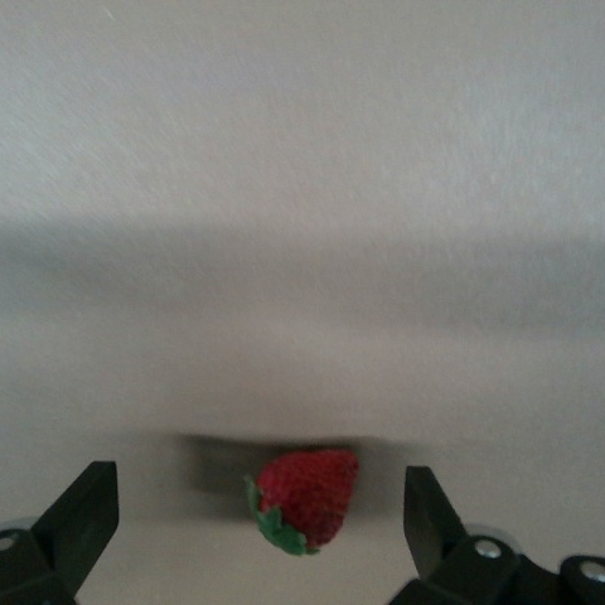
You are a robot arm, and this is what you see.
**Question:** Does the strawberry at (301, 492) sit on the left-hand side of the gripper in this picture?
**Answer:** No

